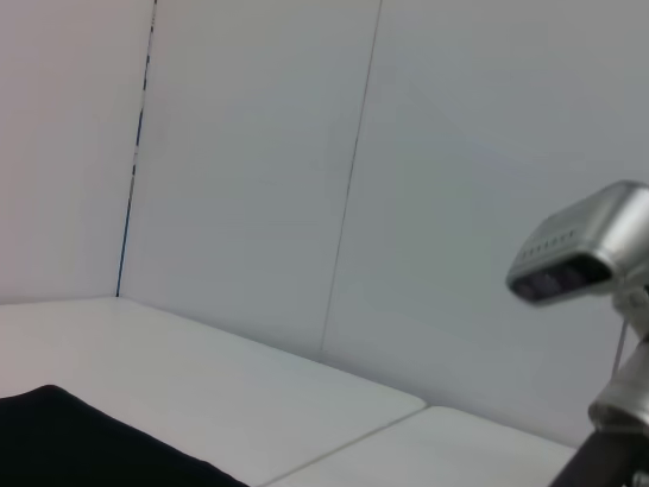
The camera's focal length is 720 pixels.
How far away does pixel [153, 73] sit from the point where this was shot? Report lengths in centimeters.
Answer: 116.8 centimeters
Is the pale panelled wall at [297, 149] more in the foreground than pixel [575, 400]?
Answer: No
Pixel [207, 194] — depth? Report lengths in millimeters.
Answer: 1120 millimeters
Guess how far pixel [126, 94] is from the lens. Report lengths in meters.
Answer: 1.146 meters
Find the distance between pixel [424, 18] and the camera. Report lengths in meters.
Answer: 0.951 meters
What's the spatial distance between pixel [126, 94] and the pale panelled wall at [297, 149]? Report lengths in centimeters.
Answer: 30.8 centimeters
